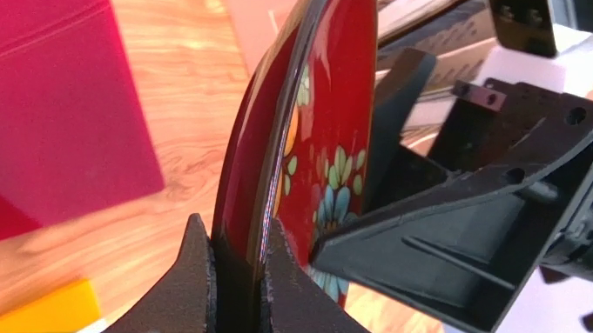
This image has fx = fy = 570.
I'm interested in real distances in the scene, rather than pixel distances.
Operator: Distance, the spot at (x=195, y=129) to the spot at (x=62, y=293)?
Robot: about 0.186m
Operator: How far does the camera sit from the spot at (x=43, y=145)?
Robot: about 0.328m
Operator: So how far away from us is the spot at (x=417, y=91) in this picture?
Robot: about 0.306m
Operator: Work out which of the spot at (x=477, y=47) and the spot at (x=409, y=69) is closer to the camera.
Robot: the spot at (x=409, y=69)
Operator: Give me the depth of the spot at (x=62, y=293).
Robot: about 0.304m
Operator: distance from camera to the spot at (x=195, y=129)?
Robot: about 0.452m
Operator: What is the distance between the camera and the spot at (x=133, y=149)?
Robot: about 0.390m
Operator: Tell me how far it is between the spot at (x=409, y=69) and the spot at (x=43, y=145).
Robot: about 0.217m
